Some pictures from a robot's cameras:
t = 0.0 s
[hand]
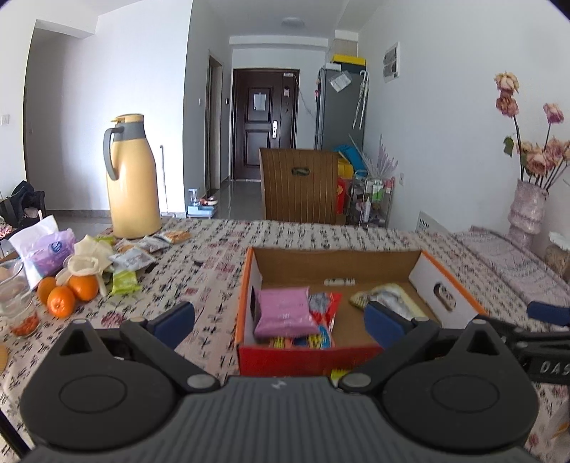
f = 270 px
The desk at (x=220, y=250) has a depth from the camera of 0.57 m.
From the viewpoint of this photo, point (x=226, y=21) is 2.85 m away.
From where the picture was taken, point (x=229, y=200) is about 3.55 m away.
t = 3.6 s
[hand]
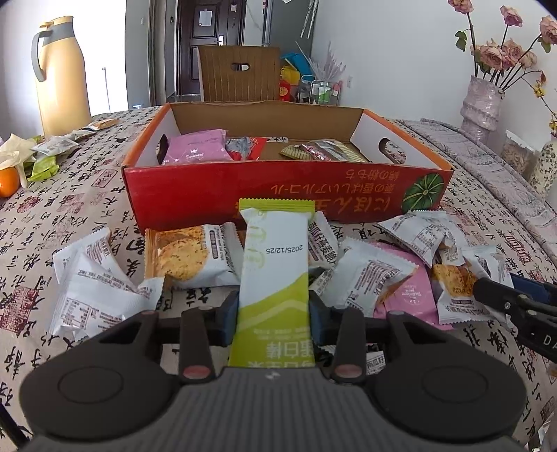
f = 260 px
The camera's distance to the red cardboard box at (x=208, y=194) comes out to 0.19 m.
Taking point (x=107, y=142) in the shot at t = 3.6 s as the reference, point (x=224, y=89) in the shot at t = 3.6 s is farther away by 0.63 m.
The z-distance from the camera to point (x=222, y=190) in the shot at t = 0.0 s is 3.98 m.
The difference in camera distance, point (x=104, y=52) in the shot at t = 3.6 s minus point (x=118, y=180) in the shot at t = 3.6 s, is 1.38 m.
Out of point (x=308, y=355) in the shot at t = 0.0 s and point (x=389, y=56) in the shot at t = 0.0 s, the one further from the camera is point (x=389, y=56) in the shot at t = 0.0 s.
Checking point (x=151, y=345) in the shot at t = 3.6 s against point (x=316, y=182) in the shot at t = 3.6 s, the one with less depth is point (x=151, y=345) in the shot at t = 3.6 s.
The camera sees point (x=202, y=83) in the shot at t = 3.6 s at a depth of 0.95 m.
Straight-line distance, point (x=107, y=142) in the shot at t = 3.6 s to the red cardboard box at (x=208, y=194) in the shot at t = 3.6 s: 0.34 m.
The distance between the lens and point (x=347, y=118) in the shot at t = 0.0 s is 2.76 m.
